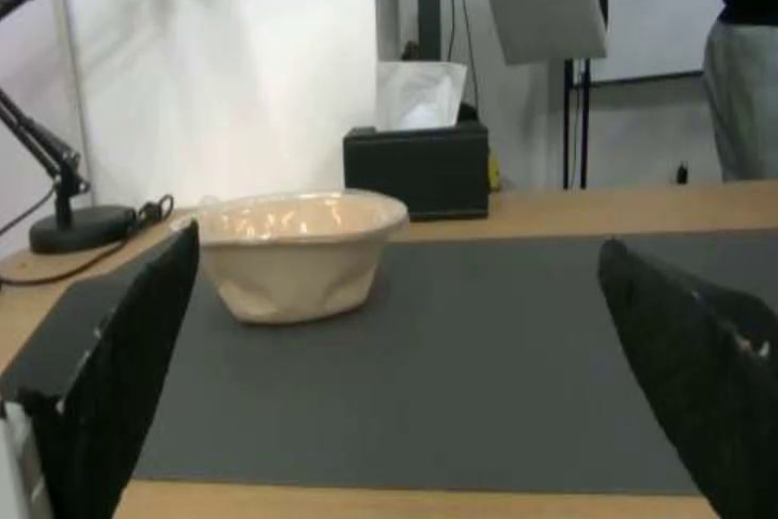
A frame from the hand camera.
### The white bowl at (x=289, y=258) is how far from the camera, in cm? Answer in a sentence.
The camera is separated from the white bowl at (x=289, y=258) by 42.3 centimetres.

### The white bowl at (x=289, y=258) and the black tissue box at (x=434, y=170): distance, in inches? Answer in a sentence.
In the real scene, the white bowl at (x=289, y=258) and the black tissue box at (x=434, y=170) are separated by 13.4 inches, point to point.

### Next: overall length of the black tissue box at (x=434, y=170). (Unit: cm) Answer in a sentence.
The length of the black tissue box at (x=434, y=170) is about 19.5 centimetres.

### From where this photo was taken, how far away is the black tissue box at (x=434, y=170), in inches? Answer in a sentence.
The distance from the camera to the black tissue box at (x=434, y=170) is 28.0 inches.

